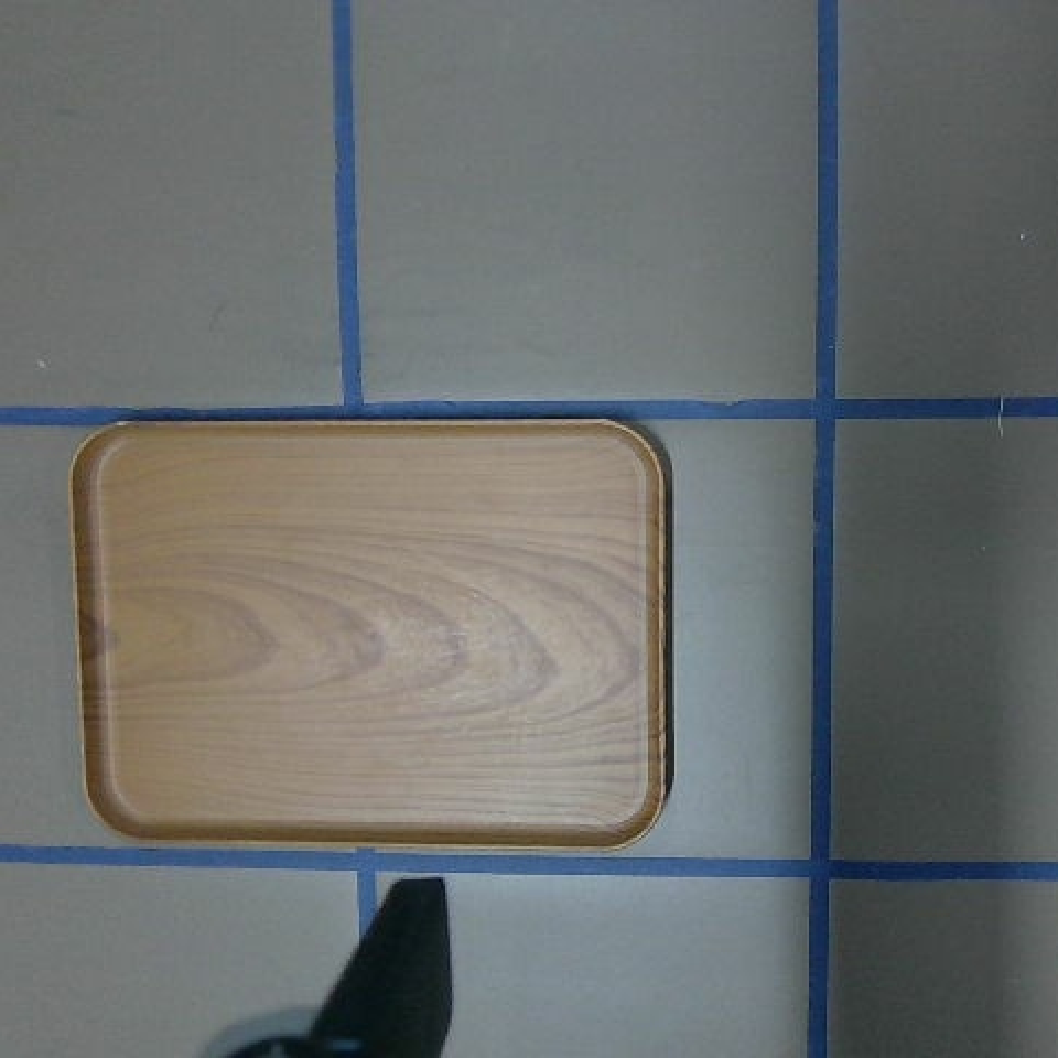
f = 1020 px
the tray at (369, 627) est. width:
22.4 centimetres.
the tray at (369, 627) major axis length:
31.6 centimetres.
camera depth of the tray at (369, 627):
53.5 centimetres.
